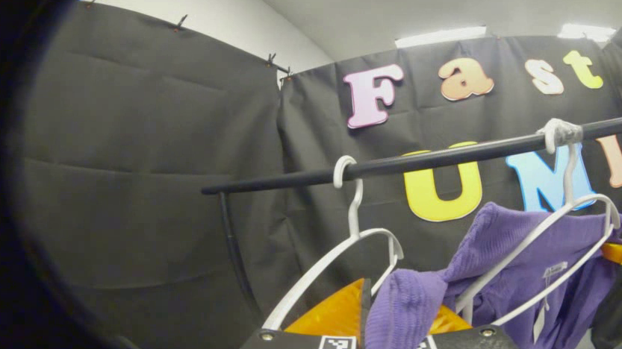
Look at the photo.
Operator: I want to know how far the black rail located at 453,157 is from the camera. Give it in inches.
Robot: The depth is 7.3in.
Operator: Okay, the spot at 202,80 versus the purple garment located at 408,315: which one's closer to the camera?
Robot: That would be the purple garment located at 408,315.
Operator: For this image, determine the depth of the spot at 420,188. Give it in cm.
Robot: The spot at 420,188 sits about 82.7cm away.
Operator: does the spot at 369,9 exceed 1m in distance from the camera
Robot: Yes
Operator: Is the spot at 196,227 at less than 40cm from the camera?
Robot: No
